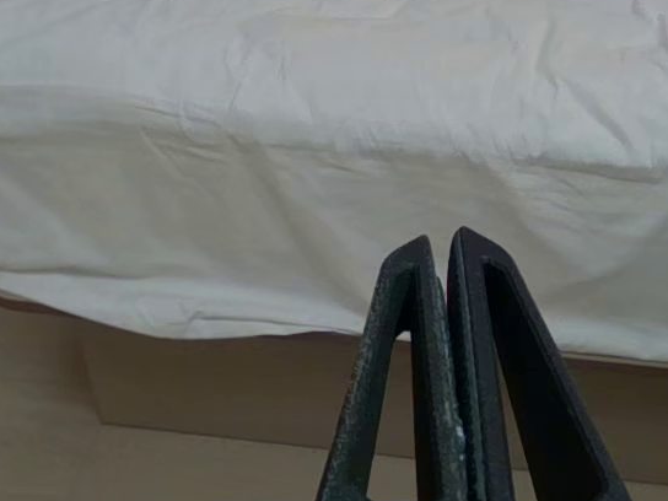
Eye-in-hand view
Point x=53, y=198 is how far from the camera, in inches? Use a full sentence.
The estimated depth of point x=53, y=198 from the camera is 33.6 in.

distance from camera to point x=523, y=222, in inches? Use a full sentence.
Point x=523, y=222 appears at a camera distance of 30.6 in.

What's the depth to point x=32, y=480, in inches? Use a full sentence.
The distance between the lens and point x=32, y=480 is 42.3 in.

how far away is point x=452, y=199 from the camera in this shot
I need it in inches. Use a full sentence.
The depth at point x=452, y=199 is 30.7 in.

Tell me the distance between the camera and point x=253, y=138. I need it in inches. Use a full sentence.
The camera sees point x=253, y=138 at a depth of 30.7 in.

How far is point x=477, y=69 from where the picture was taken, in inches? Use a full sentence.
The estimated depth of point x=477, y=69 from the camera is 31.6 in.

Estimate how far from the lens point x=360, y=89 is. I need it in inches. Use a full sentence.
The image puts point x=360, y=89 at a depth of 30.8 in.

